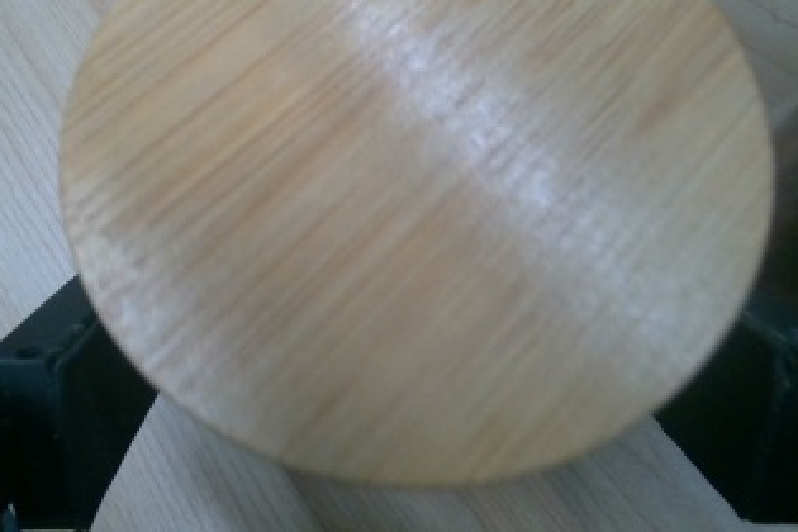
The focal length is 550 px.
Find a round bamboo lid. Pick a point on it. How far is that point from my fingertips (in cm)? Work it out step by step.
Where the fingertips would meet: at (379, 270), depth ≈ 11.2 cm
Round bamboo lid: at (421, 198), depth ≈ 5.0 cm
Forward = object depth − fingertip depth = 5.0 − 11.2 = -6.2 cm
Right of the fingertips ≈ -0.1 cm
Down from the fingertips ≈ -1.1 cm
Straight-line distance = √(forward² + right² + down²) = √((-6.2)² + (-0.1)² + (-1.1)²) = 6.3 cm
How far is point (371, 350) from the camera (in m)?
0.046
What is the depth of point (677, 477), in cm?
11.7
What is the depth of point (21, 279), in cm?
14.0
